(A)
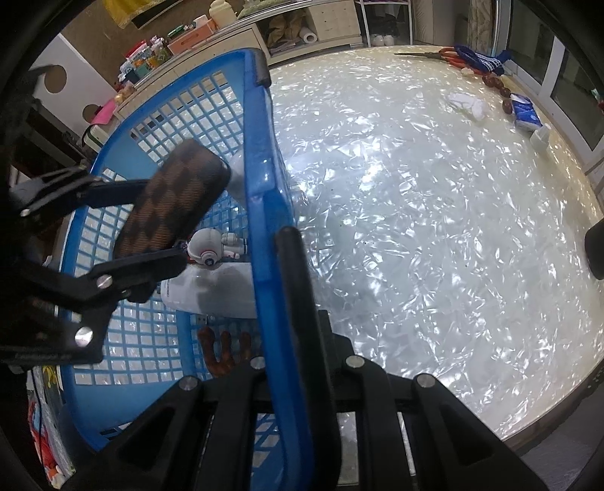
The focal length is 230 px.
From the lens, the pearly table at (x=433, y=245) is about 19.0 cm away.
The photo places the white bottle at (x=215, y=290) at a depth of 17.2 cm.
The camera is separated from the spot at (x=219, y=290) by 17.2 cm.
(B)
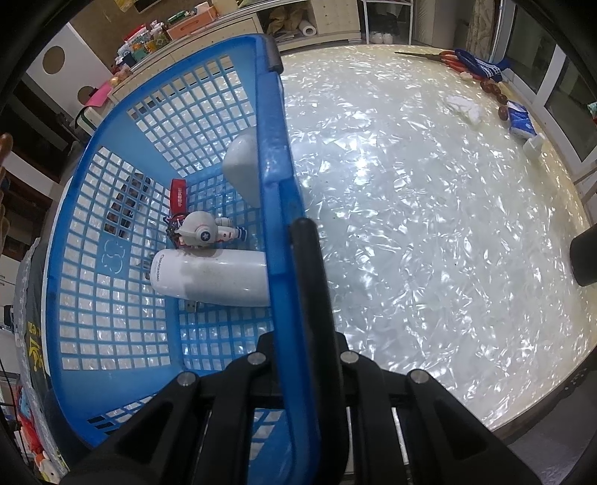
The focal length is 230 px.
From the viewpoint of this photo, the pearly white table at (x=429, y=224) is 19.8 cm away.
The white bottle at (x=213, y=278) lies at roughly 16.8 cm from the camera.
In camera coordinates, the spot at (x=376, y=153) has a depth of 23.0 cm.
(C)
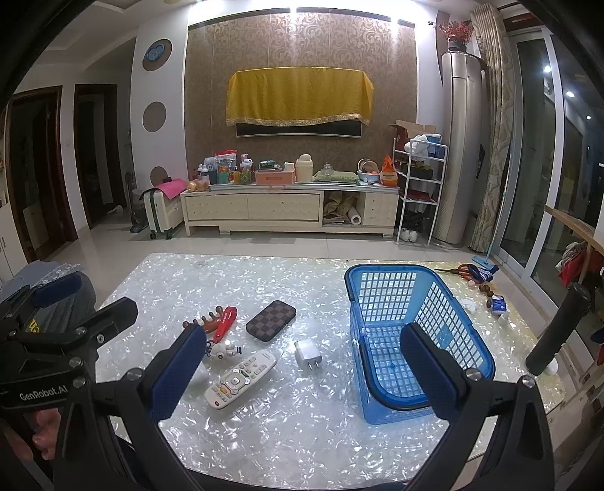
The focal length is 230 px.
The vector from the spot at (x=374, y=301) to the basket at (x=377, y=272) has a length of 6.5 cm.
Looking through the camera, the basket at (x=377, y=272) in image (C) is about 41.5 cm away.
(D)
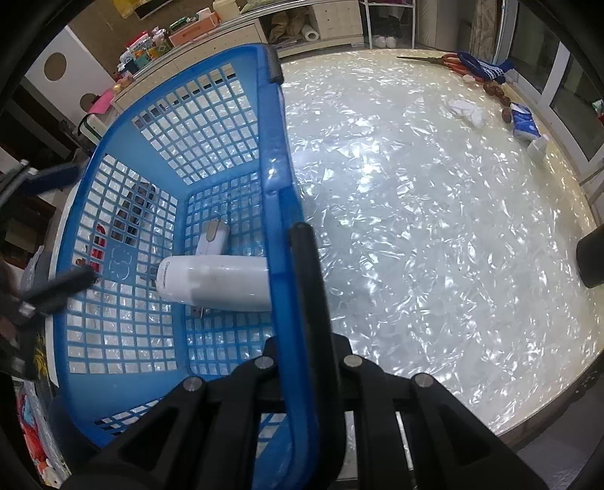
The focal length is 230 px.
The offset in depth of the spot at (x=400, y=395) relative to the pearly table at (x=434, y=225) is -13.9 cm.
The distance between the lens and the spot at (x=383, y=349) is 18.2 cm.
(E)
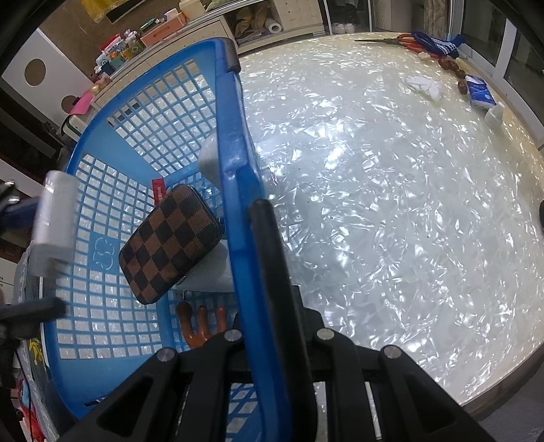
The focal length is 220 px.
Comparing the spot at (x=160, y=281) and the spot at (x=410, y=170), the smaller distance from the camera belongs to the spot at (x=160, y=281).
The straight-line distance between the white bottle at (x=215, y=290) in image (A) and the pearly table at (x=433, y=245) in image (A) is 19.6 cm.
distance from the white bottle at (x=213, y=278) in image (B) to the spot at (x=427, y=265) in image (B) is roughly 18.7 cm
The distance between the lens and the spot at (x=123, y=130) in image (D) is 15.2 cm.
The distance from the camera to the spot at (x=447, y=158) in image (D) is 22.0 cm.
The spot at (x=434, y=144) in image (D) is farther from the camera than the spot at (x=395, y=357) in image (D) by 5.2 cm.
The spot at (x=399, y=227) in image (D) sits 21.0 cm from the camera.
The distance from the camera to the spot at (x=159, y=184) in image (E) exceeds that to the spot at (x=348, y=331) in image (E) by 7.4 cm.
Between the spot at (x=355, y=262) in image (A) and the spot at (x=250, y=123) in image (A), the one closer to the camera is the spot at (x=250, y=123) in image (A).
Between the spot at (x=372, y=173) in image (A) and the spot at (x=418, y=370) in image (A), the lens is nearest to the spot at (x=418, y=370) in image (A).
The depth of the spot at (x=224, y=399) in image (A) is 6.1 cm.
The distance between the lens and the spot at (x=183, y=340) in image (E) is 19.2 cm.
